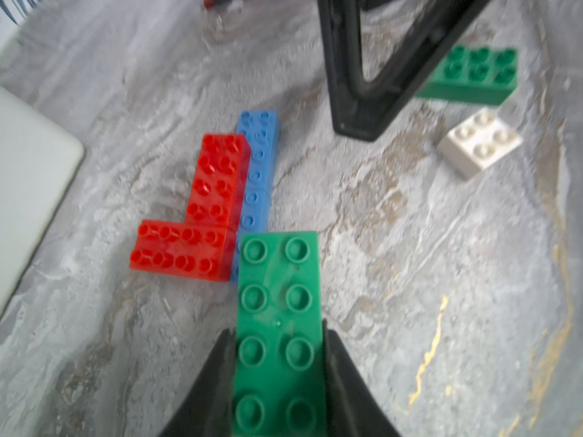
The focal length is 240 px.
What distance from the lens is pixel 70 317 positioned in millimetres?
194

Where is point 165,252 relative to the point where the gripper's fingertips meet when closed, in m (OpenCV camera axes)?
(-0.080, -0.025, 0.062)

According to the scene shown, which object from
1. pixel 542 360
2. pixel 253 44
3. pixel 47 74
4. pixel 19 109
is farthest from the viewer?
pixel 47 74

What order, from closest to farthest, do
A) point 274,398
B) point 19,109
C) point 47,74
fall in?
point 274,398 → point 19,109 → point 47,74

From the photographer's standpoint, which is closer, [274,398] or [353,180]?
[274,398]

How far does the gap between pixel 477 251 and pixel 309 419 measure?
0.493 feet

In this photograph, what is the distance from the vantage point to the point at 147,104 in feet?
0.79

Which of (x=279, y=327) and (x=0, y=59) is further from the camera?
(x=0, y=59)

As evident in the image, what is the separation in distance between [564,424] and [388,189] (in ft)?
0.49

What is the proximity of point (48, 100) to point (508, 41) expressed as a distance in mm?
462

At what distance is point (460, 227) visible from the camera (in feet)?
0.56

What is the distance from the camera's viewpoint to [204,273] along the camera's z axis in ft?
0.49

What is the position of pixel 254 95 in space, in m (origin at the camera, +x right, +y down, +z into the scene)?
(-0.036, -0.109, 0.224)

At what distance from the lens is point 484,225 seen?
170 millimetres

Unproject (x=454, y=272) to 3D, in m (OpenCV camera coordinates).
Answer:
(0.106, 0.033, 0.166)

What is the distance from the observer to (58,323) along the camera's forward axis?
0.19 metres

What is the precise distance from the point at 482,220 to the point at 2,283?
0.37 metres

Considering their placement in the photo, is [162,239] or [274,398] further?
[162,239]

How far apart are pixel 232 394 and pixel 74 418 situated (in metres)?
0.18

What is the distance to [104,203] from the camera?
0.712 ft

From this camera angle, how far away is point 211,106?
0.746ft

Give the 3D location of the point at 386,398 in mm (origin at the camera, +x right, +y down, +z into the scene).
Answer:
(56, 100, 153)

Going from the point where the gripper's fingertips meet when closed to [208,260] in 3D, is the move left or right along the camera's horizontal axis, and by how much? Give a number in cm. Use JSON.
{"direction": "left", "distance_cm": 4.7}

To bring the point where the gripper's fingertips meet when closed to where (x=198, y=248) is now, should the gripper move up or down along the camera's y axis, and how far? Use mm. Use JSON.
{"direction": "up", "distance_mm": 28}

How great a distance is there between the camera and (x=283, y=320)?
0.09 metres

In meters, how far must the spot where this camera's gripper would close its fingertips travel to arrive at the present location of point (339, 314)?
0.08

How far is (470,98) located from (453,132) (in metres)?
0.04
